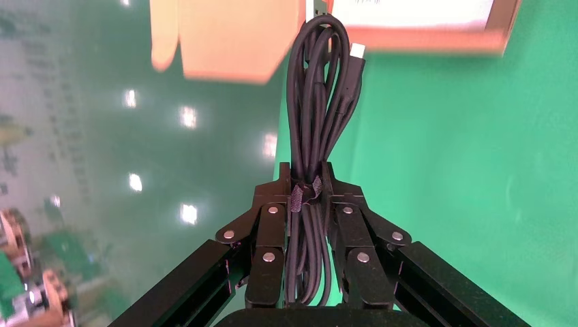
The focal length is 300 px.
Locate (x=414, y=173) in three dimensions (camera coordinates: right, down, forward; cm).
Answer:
(12.6, 0.6, 29.9)

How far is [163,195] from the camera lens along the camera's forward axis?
22.66 inches

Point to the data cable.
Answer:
(317, 103)

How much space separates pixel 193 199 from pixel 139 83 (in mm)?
231

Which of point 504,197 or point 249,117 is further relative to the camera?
point 249,117

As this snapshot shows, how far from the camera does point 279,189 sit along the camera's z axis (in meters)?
0.139

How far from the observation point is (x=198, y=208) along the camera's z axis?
0.522 m

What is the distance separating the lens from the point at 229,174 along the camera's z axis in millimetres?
452

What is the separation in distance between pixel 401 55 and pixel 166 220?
52.0cm

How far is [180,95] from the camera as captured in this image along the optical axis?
46.9cm

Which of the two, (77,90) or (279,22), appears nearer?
(279,22)

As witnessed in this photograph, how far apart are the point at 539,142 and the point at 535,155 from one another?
11mm

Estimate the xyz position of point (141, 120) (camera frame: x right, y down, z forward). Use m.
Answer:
(-0.276, -0.086, 0.551)

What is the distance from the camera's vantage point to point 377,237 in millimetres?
107

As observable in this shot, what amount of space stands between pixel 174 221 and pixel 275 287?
0.550 metres

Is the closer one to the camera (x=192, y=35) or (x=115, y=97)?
(x=192, y=35)

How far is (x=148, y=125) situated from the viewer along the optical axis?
0.542 m

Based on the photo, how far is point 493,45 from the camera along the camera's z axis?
0.780ft
